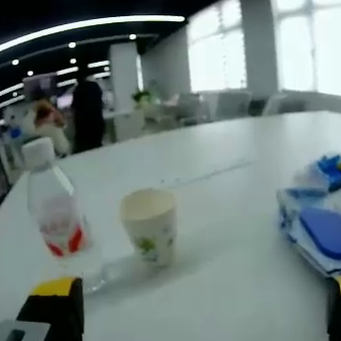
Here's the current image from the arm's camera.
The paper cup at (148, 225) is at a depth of 20.9 cm.
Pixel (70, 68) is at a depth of 519.2 cm.
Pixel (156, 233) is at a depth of 21.6 cm.
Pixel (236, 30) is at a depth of 284.2 cm.
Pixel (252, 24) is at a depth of 249.9 cm.
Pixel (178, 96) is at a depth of 313.9 cm.
